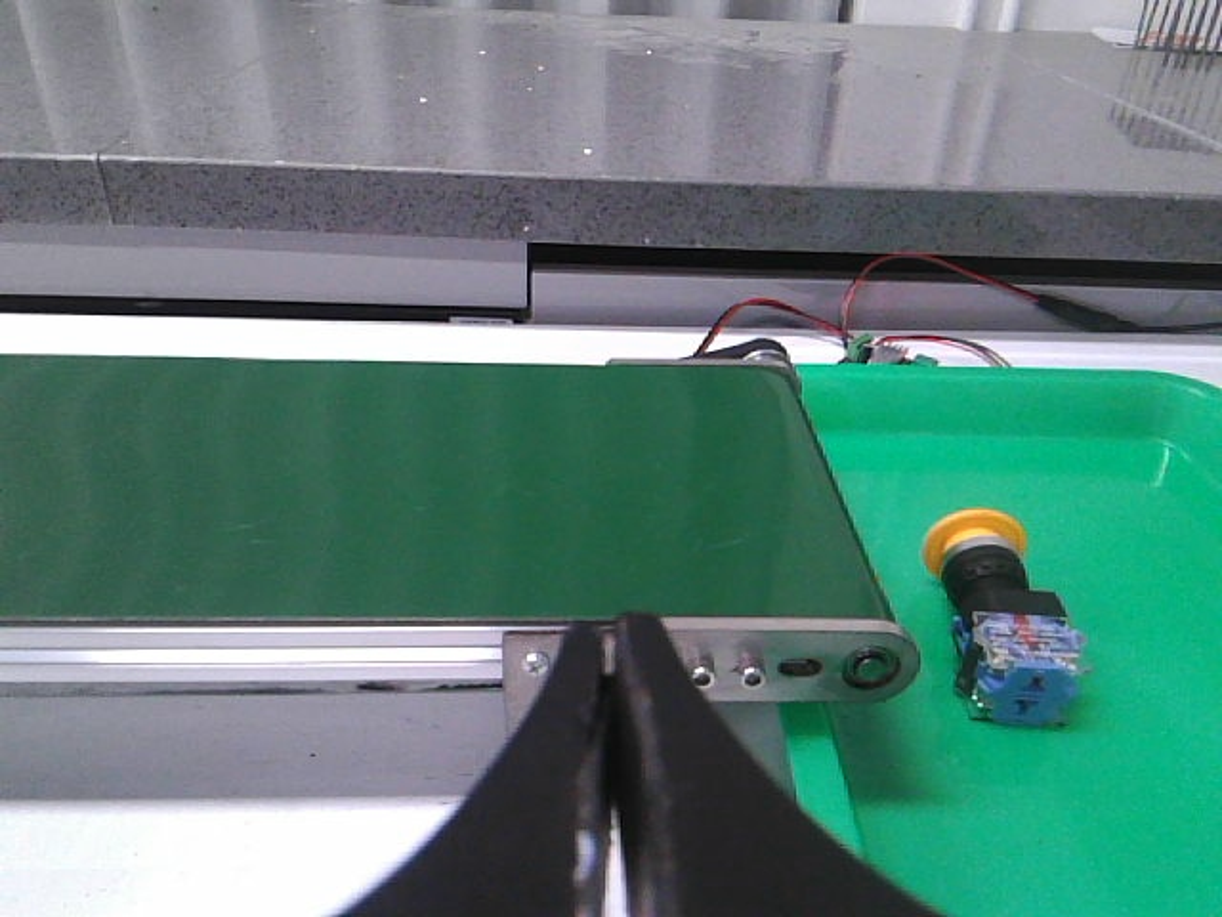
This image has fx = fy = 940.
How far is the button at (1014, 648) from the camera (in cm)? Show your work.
True size ~ 8.2 cm
Edges: (982, 509), (1033, 727)
Apparent size = sqrt((1033 - 982)**2 + (727 - 509)**2) = 224 px
Distance = focal length * true size / apparent size = 940 * 8.2 / 224 = 34.4 cm
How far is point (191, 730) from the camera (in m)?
0.270
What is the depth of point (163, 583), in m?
0.265
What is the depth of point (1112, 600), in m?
0.376
